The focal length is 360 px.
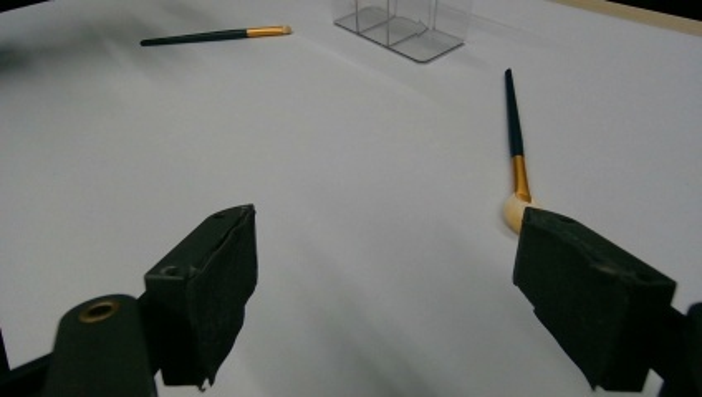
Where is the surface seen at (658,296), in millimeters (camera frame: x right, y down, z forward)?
(54, 17, 63)

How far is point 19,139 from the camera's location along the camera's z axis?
27.0cm

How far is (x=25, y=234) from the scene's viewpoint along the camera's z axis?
0.206m

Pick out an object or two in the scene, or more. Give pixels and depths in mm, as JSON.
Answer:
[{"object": "slim brush", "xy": [216, 35], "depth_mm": 362}, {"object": "organizer", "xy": [406, 25], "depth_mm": 312}]

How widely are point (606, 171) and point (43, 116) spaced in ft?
1.334

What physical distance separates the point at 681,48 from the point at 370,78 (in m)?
0.253

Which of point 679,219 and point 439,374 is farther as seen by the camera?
point 679,219

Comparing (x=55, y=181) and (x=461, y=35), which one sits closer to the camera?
(x=55, y=181)

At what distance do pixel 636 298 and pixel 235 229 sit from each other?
79 mm

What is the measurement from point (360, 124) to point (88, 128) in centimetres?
20.9

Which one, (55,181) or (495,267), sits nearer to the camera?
(495,267)

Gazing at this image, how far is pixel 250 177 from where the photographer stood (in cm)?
22.3

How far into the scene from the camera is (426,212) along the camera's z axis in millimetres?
193

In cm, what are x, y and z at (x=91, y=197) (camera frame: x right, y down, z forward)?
(-16.1, -0.1, 22.2)

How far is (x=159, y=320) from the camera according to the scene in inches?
2.52

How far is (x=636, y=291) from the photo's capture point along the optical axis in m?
0.063

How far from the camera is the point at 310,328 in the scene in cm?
15.5

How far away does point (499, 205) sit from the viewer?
0.193m
